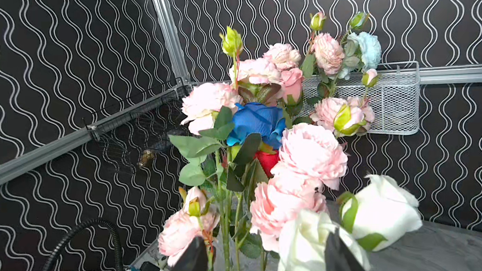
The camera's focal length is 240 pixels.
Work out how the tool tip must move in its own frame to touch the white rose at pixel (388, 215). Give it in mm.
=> 92mm to the right, 52mm down, 60mm forward
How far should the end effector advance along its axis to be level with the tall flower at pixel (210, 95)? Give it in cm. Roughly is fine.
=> 18cm
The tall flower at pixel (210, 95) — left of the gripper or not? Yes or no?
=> yes
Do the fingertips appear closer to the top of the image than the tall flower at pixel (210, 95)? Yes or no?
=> no
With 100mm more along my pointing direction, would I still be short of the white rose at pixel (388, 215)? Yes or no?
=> no
